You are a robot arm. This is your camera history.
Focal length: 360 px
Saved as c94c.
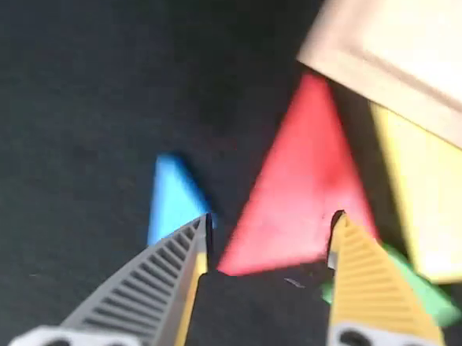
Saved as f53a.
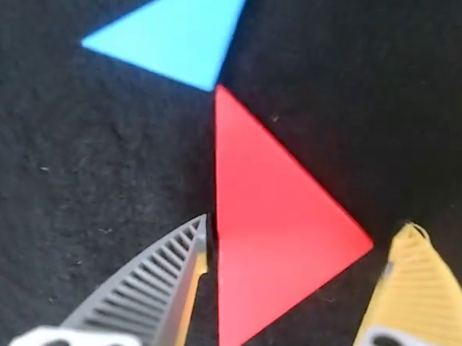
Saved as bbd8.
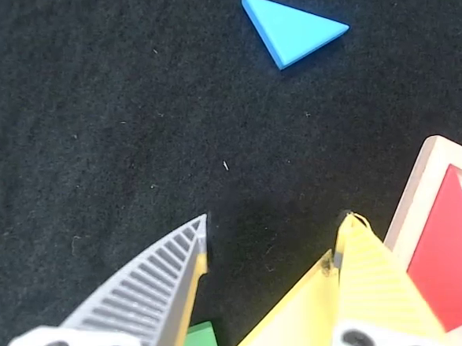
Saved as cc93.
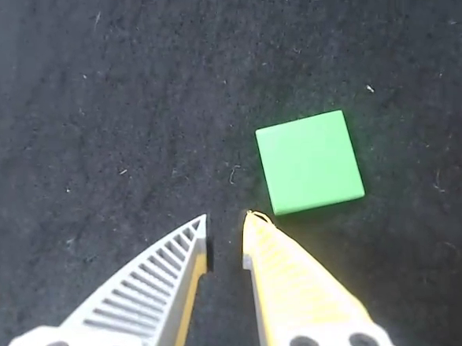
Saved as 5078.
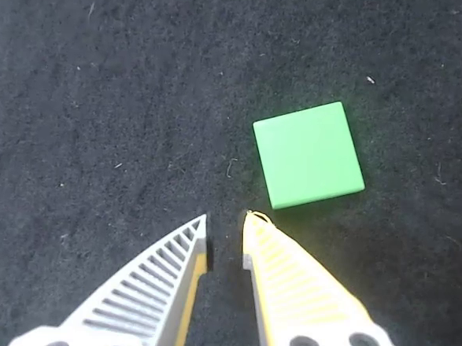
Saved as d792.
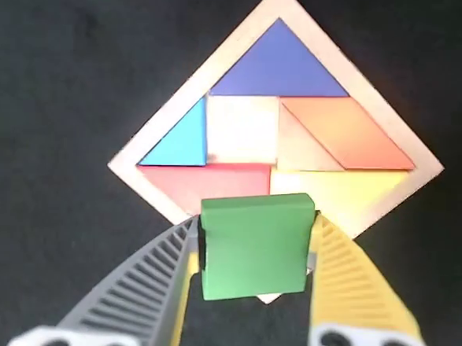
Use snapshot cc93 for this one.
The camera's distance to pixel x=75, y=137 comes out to 16.5 cm.
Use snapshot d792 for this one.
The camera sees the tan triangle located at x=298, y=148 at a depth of 17.9 cm.
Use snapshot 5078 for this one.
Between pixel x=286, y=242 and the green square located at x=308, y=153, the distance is 3.8 cm.
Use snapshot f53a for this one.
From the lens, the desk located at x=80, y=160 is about 10.5 cm away.
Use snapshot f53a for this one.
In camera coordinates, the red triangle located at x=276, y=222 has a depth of 10.9 cm.
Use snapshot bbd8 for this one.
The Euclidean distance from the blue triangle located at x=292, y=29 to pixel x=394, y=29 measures 5.0 cm.
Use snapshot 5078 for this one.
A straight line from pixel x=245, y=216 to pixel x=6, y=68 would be 13.5 cm long.
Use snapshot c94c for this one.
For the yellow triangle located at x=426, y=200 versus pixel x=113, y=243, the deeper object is pixel x=113, y=243.
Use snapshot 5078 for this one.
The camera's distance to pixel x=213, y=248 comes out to 14.3 cm.
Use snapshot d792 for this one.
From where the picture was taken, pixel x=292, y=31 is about 16.0 cm away.
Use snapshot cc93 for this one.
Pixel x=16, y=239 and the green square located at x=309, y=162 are 13.2 cm apart.
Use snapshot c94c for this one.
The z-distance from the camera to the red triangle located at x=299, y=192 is 14.7 cm.
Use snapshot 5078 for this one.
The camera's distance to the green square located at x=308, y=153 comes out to 13.6 cm.
